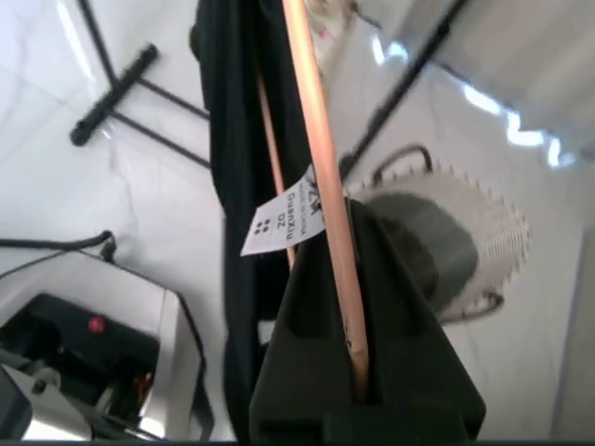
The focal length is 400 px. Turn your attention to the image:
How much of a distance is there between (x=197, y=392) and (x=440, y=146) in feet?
3.718

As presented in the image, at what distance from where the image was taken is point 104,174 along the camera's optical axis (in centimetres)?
118.0

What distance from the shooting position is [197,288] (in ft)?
3.739

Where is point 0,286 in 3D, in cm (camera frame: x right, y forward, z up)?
(-59.9, 81.7, -12.9)

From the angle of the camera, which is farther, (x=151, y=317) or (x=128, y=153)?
(x=128, y=153)

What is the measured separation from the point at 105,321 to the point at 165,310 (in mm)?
118

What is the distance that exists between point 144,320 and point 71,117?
727 mm

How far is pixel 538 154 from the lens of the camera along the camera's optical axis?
150.7 cm

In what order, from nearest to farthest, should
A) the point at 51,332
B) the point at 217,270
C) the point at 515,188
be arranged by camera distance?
the point at 51,332 < the point at 217,270 < the point at 515,188

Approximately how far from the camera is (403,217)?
1108mm

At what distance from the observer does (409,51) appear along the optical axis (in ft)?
4.892

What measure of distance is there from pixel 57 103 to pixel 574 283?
177.7 centimetres

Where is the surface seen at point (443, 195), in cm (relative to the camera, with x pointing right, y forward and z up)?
(35.2, 96.2, 6.7)

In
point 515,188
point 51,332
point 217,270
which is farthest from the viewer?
point 515,188

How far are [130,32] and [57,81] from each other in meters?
0.285

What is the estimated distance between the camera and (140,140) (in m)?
1.231

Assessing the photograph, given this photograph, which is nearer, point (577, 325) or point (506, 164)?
point (577, 325)

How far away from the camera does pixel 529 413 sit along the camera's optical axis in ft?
3.905

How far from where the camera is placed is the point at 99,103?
1207 millimetres

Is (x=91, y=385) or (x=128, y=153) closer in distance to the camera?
(x=91, y=385)

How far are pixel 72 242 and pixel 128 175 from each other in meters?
0.242

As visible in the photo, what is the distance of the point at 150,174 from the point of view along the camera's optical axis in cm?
120.8

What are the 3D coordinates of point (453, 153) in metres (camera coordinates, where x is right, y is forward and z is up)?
(0.566, 1.446, 0.254)
